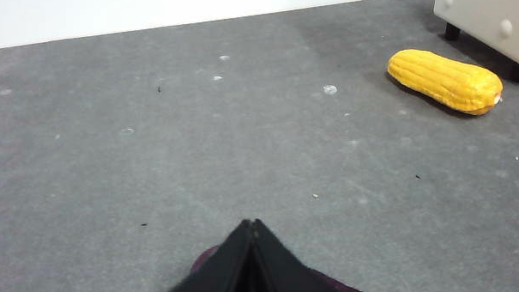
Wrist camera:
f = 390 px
**Question:** 23 inches forward along the gripper axis — would that still leave it short of the long yellow fruit?
**Answer:** no

**Question:** How much should the hand move in the plane perpendicular to the gripper's axis to point right at the long yellow fruit? Roughly is fine.
**Answer:** right by 8 inches; up by 0 inches

